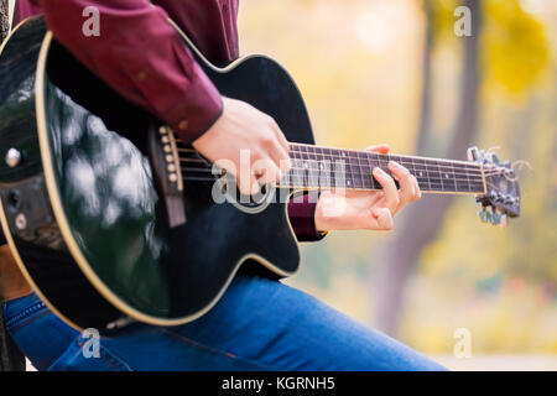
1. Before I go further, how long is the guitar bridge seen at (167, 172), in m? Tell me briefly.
Probably 0.16 meters.
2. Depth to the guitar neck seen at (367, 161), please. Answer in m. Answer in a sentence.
The camera is 1.91 meters from the guitar neck seen at (367, 161).
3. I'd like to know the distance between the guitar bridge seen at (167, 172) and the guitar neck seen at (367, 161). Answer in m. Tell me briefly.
Around 0.53 meters.
